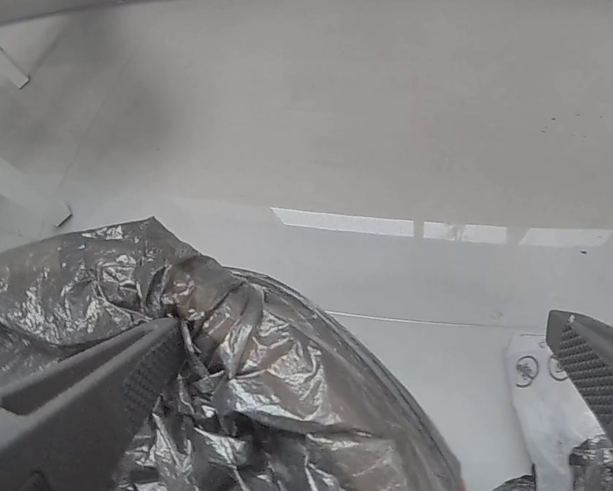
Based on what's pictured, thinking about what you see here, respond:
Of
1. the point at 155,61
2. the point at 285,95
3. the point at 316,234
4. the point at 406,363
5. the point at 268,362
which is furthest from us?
the point at 155,61

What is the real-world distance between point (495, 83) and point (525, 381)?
1.020 ft

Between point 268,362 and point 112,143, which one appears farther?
point 112,143

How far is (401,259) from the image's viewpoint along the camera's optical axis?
1.120ft

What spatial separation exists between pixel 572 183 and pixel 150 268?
0.375 m

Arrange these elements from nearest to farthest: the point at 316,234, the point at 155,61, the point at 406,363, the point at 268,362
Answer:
1. the point at 268,362
2. the point at 406,363
3. the point at 316,234
4. the point at 155,61

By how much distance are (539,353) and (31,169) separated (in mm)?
653

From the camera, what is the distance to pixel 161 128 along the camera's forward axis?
46.4 centimetres

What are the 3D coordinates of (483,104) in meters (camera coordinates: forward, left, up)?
(0.365, -0.193, 0.147)

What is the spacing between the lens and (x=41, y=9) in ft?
2.224

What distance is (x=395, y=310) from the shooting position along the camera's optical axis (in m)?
0.330

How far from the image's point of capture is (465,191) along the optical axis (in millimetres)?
344

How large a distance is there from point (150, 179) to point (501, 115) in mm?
409

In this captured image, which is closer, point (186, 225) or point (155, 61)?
point (186, 225)

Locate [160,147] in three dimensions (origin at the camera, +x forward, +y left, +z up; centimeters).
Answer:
(45.4, 18.4, 11.3)

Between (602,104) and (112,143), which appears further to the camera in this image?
(112,143)

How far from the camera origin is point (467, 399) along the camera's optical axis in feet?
0.963

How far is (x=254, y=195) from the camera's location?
399 mm

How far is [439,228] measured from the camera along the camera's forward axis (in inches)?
13.40

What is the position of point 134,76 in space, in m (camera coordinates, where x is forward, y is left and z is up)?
(0.518, 0.269, 0.238)

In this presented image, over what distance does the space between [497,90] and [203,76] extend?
382mm

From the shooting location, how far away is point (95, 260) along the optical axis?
0.315 ft

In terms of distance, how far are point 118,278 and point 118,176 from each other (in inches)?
16.54
